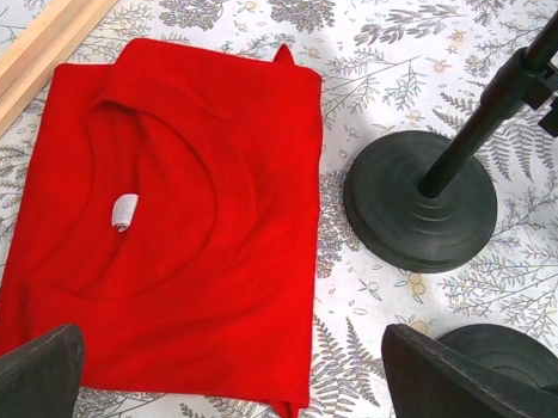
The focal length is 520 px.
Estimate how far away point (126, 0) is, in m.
0.434
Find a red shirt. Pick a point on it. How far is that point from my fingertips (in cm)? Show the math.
Where the fingertips would meet: at (236, 329), depth ≈ 14.9 cm
Red shirt: at (183, 127), depth ≈ 35.5 cm
Forward = object depth - fingertip depth = 35.5 - 14.9 = 20.6 cm
Right of the fingertips ≈ -4.0 cm
Down from the fingertips ≈ -11.4 cm
Straight-line distance = √(forward² + right² + down²) = √(20.6² + (-4.0)² + (-11.4)²) = 23.9 cm
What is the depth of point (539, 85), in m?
0.242
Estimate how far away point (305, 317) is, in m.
0.324
